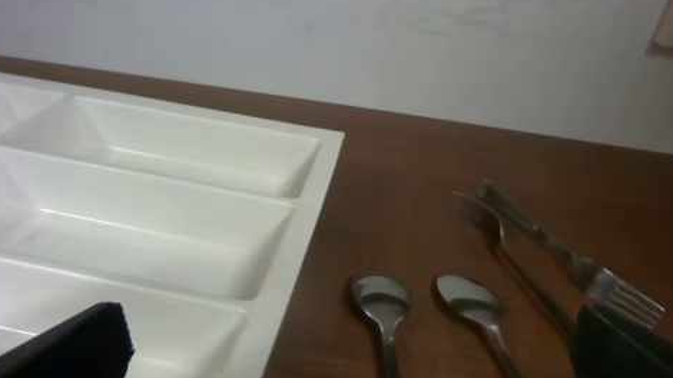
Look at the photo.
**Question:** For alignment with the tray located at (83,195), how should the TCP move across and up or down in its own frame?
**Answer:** Left by 206mm; down by 107mm

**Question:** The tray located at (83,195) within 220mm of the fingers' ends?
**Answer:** No

